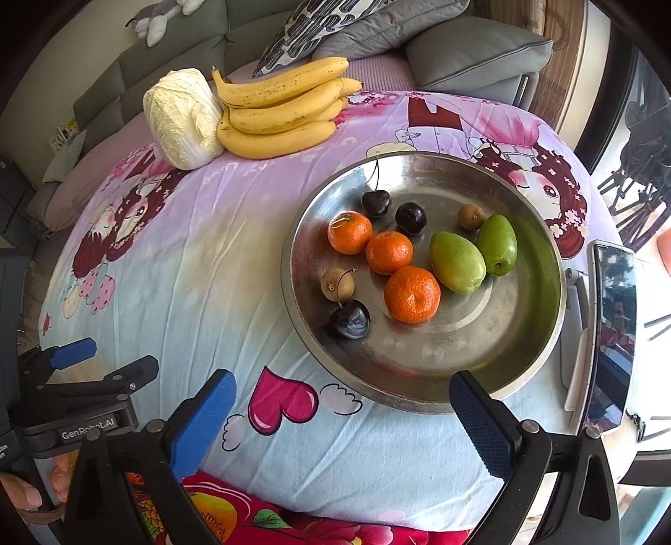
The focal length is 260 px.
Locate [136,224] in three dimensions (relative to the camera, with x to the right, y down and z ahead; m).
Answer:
(-0.332, -0.117, 0.312)

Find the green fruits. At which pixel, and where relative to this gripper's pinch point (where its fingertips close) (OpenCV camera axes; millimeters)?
(457, 262), offset (84, -61, 42)

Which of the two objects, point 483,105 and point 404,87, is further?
point 404,87

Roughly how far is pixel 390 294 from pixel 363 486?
142 mm

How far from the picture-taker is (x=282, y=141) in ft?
0.96

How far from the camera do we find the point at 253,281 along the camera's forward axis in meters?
0.23

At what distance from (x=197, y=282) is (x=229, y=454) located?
0.17 m

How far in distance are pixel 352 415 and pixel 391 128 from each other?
0.34 meters

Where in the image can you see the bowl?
(541, 294)

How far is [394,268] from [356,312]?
0.04 meters

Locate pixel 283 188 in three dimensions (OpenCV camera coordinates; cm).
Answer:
(-6.5, -12.3, 27.0)

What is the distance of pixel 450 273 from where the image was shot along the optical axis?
0.576 feet

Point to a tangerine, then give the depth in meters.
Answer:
(412,294), 0.169 meters

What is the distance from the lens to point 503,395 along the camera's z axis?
132 mm

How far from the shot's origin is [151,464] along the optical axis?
0.143ft

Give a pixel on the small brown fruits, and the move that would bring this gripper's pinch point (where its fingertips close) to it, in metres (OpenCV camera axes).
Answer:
[338, 285], offset (-0.003, -0.044, 0.063)

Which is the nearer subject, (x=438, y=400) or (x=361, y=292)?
(x=438, y=400)

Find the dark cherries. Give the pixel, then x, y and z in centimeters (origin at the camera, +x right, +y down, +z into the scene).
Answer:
(350, 321), at (0.7, 1.8, 18.3)

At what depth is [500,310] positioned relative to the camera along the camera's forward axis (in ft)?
0.61

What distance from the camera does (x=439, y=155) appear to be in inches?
8.62

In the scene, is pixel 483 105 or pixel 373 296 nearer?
pixel 373 296

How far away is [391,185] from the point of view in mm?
240
